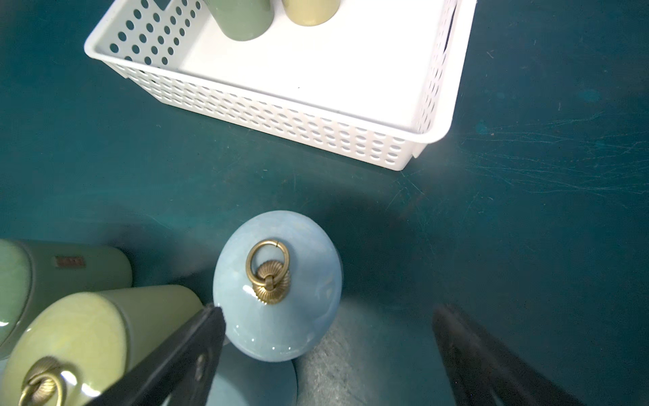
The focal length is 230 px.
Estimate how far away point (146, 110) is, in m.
0.296
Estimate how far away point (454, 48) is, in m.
0.189
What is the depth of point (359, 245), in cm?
22.7
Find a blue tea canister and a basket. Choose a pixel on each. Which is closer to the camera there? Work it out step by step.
Blue tea canister: pixel (278, 275), depth ≈ 13.0 cm
Basket: pixel (348, 86), depth ≈ 27.9 cm
Comparison: 13.0 < 27.9
Closer: blue tea canister
